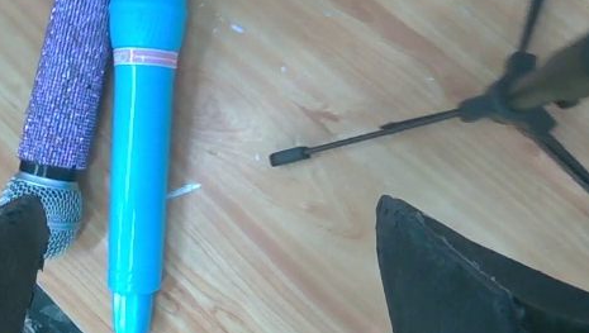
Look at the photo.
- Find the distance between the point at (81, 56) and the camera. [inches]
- approx. 11.9 in
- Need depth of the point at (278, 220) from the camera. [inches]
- approx. 12.7 in
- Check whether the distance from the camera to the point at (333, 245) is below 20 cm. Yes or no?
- no
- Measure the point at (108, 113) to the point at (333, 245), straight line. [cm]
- approx. 16.2 cm
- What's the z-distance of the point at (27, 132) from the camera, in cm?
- approx. 30.1 cm
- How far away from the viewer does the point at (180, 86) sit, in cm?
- approx. 33.0 cm
